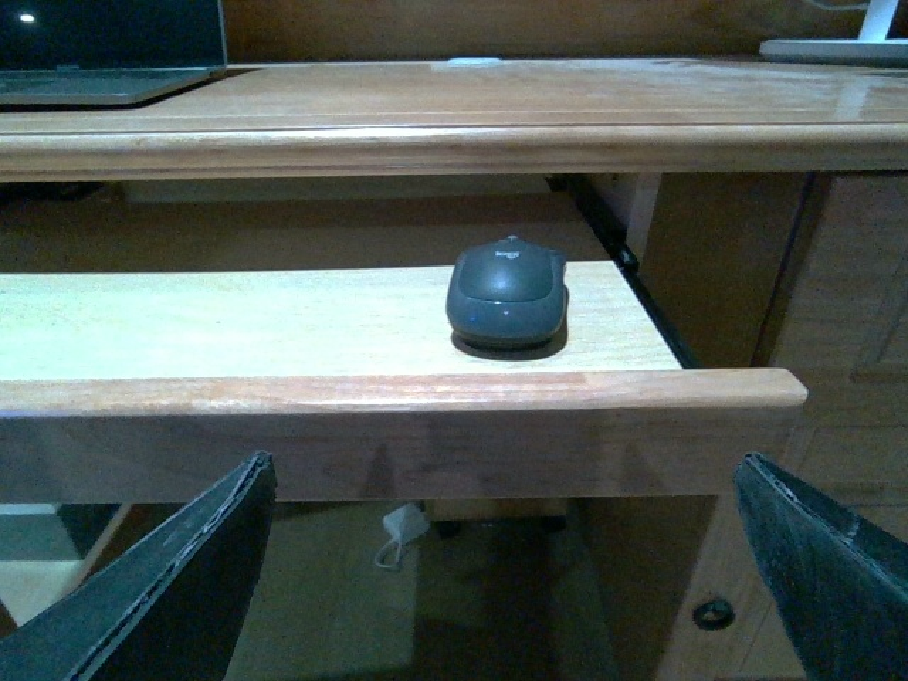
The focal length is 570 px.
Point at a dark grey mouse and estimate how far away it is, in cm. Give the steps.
Location: (507, 294)
Edge pixels: (447, 292), (568, 292)
Size in the image = 568 - 447 = 121 px
True size ~ 5.7 cm
Distance = focal length * true size / size in the image = 570 * 5.7 / 121 = 26.9 cm
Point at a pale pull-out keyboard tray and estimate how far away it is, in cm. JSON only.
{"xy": [214, 319], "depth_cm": 30.1}
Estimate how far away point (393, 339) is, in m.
0.280
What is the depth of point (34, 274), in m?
0.354
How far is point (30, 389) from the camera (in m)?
0.206
